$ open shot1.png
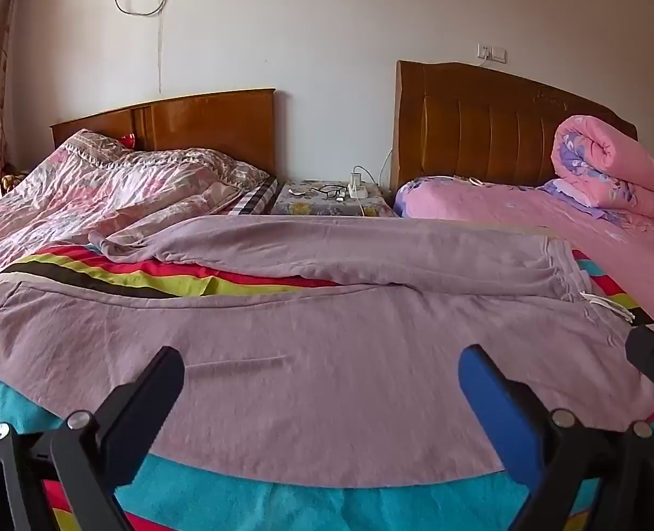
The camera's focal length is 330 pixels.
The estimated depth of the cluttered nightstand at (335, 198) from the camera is 1.46 m.
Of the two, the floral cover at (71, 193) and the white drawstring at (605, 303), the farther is the floral cover.
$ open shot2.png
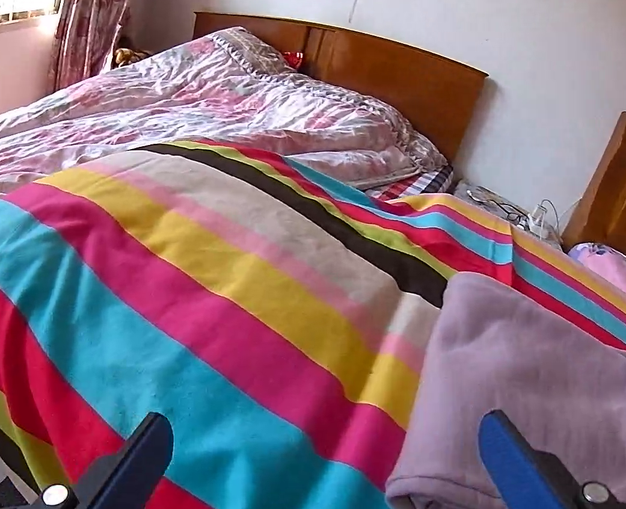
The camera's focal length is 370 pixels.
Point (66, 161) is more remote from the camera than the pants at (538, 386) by 0.35 m.
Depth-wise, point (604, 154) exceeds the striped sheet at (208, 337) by 1.00 m.
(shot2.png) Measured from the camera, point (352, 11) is 1.47 m away.
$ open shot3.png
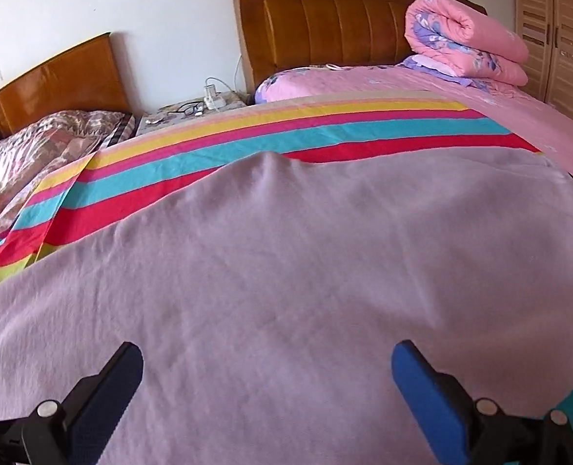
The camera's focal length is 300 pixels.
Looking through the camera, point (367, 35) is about 1.30 m away.
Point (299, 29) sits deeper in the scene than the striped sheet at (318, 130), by 0.86 m.
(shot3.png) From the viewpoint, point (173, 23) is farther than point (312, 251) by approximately 0.94 m.
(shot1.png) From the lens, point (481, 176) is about 1.52 m away.
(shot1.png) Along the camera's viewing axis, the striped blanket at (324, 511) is 0.18 m out.
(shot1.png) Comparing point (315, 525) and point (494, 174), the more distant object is point (494, 174).
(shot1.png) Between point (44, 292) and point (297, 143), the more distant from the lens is point (297, 143).
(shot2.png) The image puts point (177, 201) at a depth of 0.31 m.
